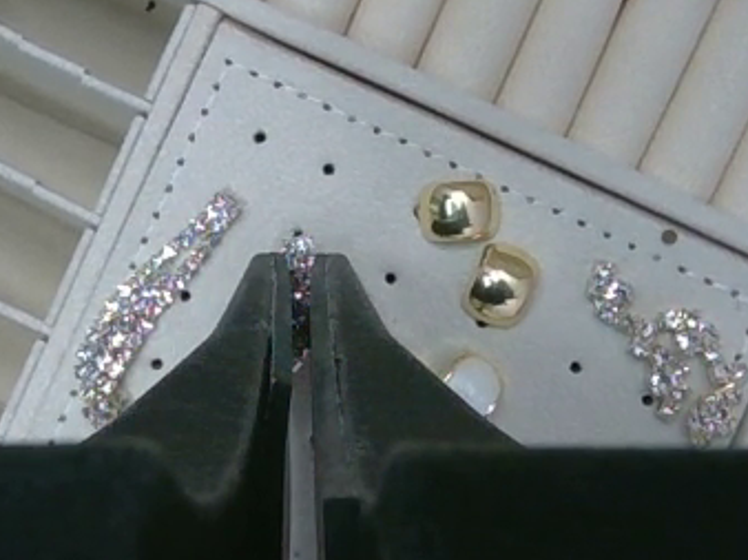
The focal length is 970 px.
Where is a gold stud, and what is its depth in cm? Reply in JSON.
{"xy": [505, 277], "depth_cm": 15.1}
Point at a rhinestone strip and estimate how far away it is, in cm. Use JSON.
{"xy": [153, 284], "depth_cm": 15.4}
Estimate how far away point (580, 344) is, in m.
0.151
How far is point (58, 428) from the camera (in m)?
0.154
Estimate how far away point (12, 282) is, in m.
0.190
